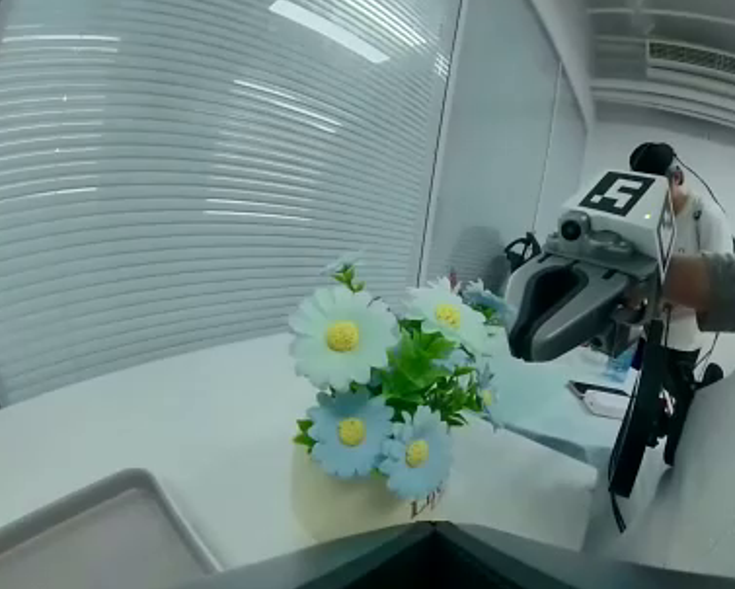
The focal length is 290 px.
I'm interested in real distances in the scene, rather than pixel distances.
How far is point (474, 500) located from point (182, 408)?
1.129ft

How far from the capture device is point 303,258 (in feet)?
2.414

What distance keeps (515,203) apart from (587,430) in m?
1.377

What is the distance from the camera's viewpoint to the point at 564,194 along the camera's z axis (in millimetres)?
2090

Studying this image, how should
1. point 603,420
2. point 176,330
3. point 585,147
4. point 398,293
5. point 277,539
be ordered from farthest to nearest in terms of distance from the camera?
point 585,147 > point 398,293 > point 176,330 > point 603,420 > point 277,539

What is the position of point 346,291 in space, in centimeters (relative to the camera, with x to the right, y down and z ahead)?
(-0.7, -0.1, 10.3)

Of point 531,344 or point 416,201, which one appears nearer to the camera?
point 531,344

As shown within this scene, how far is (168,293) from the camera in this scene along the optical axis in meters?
0.546

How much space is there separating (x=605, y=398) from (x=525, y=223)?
55.36 inches

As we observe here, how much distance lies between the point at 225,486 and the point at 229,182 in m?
0.561

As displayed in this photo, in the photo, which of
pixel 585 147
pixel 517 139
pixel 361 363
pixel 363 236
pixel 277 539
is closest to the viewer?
pixel 361 363

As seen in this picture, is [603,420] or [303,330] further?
[603,420]

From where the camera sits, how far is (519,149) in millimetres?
1383

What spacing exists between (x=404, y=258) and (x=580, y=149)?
2.478 metres

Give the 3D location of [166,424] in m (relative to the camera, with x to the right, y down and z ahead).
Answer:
(-0.230, 0.128, 0.287)

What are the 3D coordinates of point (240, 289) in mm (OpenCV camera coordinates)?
(-272, -18, 645)

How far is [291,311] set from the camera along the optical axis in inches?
28.91

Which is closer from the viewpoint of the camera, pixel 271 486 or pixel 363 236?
pixel 271 486

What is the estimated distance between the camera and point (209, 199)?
1.885 ft

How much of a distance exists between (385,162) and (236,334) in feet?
1.940

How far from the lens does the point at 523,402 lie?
1.469ft

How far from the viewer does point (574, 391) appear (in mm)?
505

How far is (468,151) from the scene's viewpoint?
1.091 m
